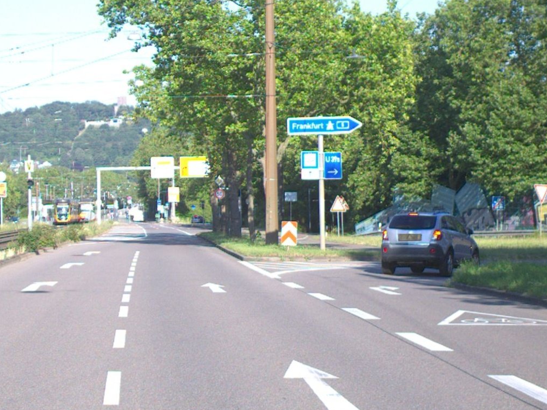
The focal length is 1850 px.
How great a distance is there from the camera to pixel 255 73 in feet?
258

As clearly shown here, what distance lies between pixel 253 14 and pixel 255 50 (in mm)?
1615

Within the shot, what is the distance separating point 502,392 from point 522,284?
1944 centimetres

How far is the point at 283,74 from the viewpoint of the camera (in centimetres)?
7197

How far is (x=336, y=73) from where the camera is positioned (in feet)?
245

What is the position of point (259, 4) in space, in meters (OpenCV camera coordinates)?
(-0.58, -8.20, 76.53)

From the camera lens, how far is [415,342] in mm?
21816

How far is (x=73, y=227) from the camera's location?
7587 centimetres

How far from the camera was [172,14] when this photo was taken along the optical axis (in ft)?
255

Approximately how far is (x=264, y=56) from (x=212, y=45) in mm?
3942

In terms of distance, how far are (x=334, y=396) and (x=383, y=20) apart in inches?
2346

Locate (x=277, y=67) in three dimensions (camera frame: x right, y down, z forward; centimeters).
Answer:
(17, -553, 7522)

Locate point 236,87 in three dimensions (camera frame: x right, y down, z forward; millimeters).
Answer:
(-1565, -4930, 78296)

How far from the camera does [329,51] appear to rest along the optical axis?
7548 centimetres

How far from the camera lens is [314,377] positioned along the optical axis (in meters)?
17.1

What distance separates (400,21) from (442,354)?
2197 inches

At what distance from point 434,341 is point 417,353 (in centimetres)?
205

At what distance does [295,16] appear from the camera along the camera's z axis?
7586 cm
